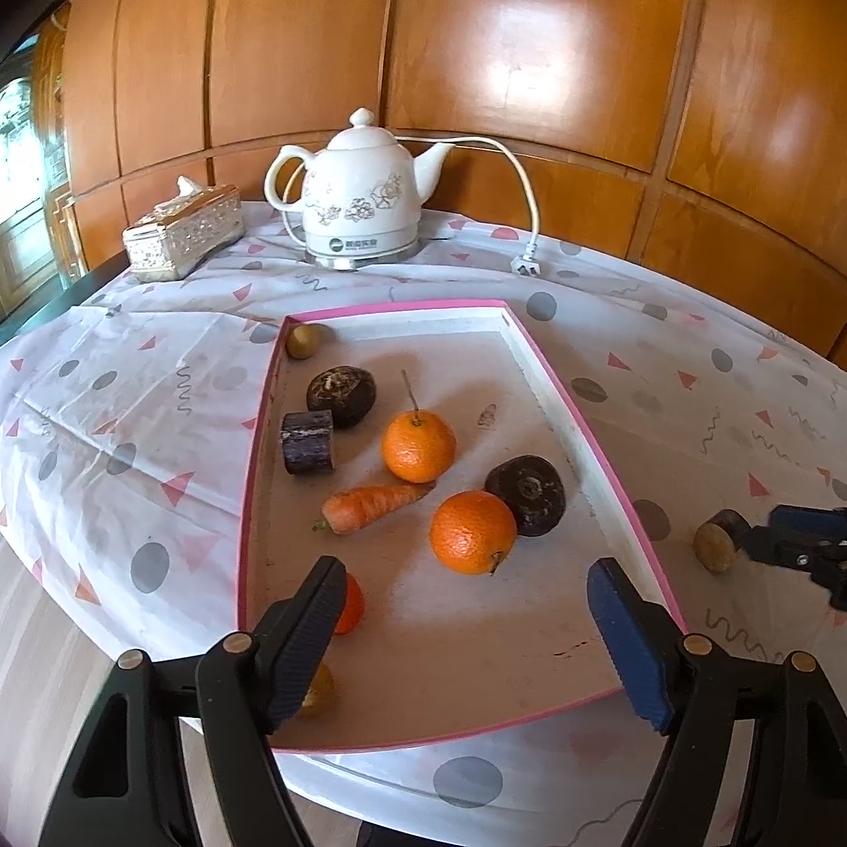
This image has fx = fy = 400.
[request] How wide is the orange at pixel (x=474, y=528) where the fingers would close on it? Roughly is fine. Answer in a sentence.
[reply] It's about 0.04 m across.
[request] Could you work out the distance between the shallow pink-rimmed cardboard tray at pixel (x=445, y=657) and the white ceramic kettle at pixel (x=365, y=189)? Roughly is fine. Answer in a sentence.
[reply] I get 0.44 m.
